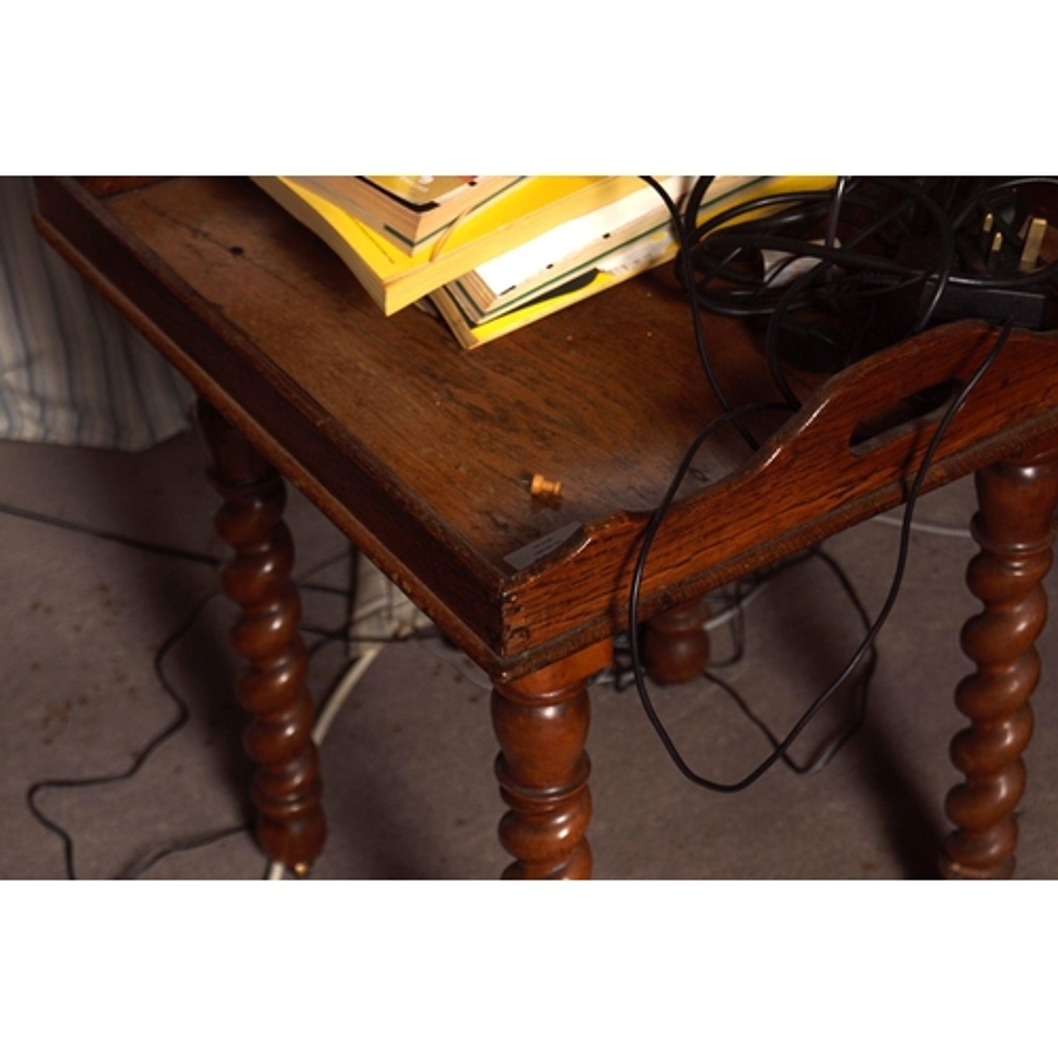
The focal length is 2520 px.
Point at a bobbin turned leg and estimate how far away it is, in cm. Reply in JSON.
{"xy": [267, 646], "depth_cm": 208.9}
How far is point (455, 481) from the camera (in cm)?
162.6
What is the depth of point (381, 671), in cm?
248.4
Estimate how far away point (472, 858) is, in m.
2.276
